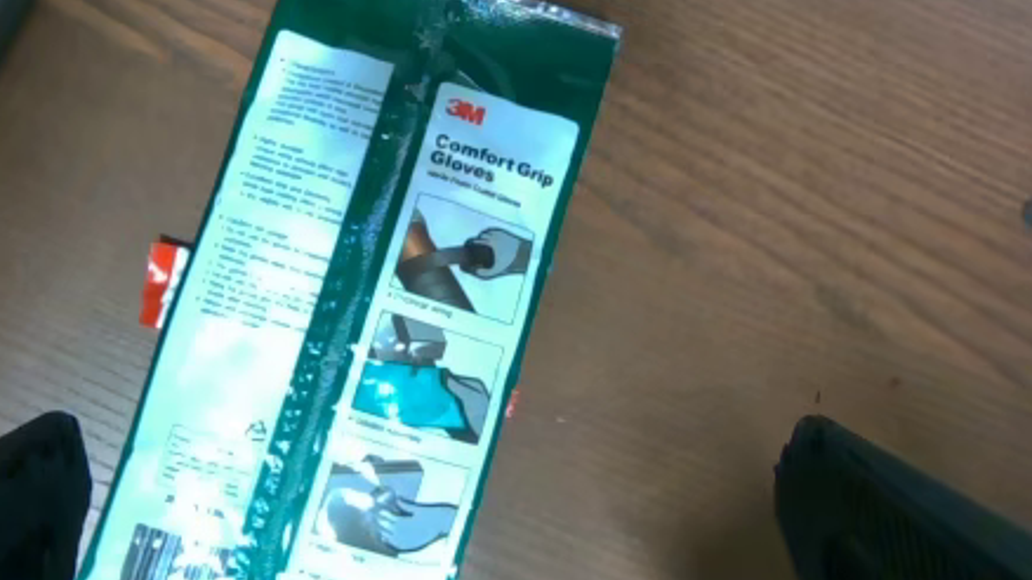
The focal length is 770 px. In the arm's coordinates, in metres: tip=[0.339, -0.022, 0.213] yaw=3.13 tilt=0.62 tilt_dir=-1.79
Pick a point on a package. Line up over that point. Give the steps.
Package: pixel (373, 281)
Going straight down, the gripper lands at: (347, 355)
Error right in the image ~ 0.009 m
Error up in the image ~ 0.028 m
Image right, in the arm's axes = (cos(yaw), sin(yaw)) = (cos(3.13), sin(3.13)) = (-1.000, 0.012)
Image up, in the arm's axes = (-sin(yaw), cos(yaw)) = (-0.012, -1.000)
Move = error right * image right + error up * image up = 0.009 * (-1.000, 0.012) + 0.028 * (-0.012, -1.000) = (-0.009, -0.028) m
New position = tip + move = (0.339, -0.022) + (-0.009, -0.028) = (0.330, -0.050) m
Length of the move = sqrt((-0.009)**2 + (-0.028)**2) = 0.029 m
Lined up to begin with (within 0.02 m)? 0.029 >= 0.02, so no
